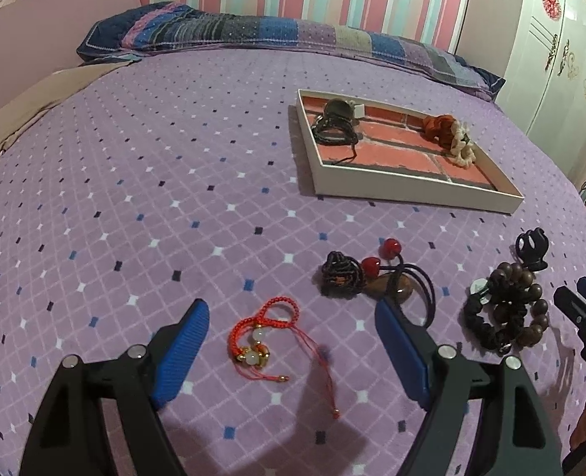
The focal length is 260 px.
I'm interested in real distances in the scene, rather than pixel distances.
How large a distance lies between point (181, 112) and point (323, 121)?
23.5 cm

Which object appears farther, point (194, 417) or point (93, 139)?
point (93, 139)

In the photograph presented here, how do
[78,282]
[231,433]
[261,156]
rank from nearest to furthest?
[231,433] < [78,282] < [261,156]

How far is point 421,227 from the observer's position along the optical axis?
23.5 cm

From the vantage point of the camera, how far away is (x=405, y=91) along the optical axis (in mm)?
612

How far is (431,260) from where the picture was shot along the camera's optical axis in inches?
8.15

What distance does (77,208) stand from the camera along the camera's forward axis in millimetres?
195

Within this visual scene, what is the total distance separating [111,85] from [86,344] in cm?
72.8

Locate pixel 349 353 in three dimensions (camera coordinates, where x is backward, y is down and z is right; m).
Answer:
(-0.150, 0.075, 0.037)

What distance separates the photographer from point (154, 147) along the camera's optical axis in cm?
28.0

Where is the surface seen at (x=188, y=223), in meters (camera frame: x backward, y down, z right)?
(-0.204, -0.012, -0.088)

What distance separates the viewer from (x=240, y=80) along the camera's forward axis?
498mm

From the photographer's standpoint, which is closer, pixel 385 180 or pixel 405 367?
pixel 405 367

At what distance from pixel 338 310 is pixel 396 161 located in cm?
23.9

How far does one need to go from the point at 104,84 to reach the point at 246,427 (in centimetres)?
87.4

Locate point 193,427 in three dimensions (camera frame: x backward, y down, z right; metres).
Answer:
(-0.110, 0.110, -0.057)

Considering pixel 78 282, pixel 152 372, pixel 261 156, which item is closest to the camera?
pixel 152 372

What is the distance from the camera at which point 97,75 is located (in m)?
0.555

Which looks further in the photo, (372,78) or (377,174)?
(372,78)

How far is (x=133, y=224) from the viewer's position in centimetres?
19.4

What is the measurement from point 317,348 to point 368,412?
5.4cm

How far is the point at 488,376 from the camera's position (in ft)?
0.186

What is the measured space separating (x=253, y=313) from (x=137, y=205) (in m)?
0.153
